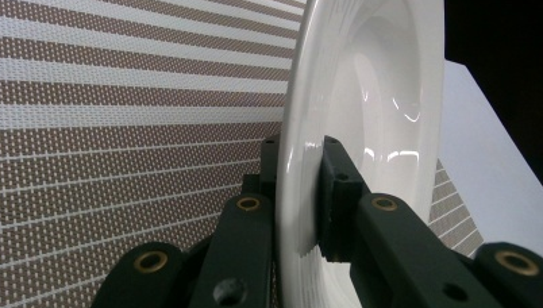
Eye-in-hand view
Note to self: check how much farther the surface at [119, 22] is from the camera than the surface at [268, 158]. (in millimeters)
Taking the surface at [268, 158] as the reference, the surface at [119, 22] is farther away by 66 mm.
How much deeper does the surface at [161, 73] sit in the image than the surface at [108, 106], in millimeters?
The surface at [161, 73] sits deeper in the scene than the surface at [108, 106], by 25 mm.
Which is the far one, the surface at [255, 64] or the surface at [377, 297]?
Between the surface at [255, 64] and the surface at [377, 297], the more distant from the lens is the surface at [255, 64].
How far from the camera would you say the surface at [184, 207] is, in millimeters?
The image puts the surface at [184, 207] at a depth of 137 mm.
In three-dimensional space, how far apart are the surface at [119, 22] and the surface at [255, 64], in millimeters?
As the crow flies, the surface at [119, 22] to the surface at [255, 64] is 89 mm.
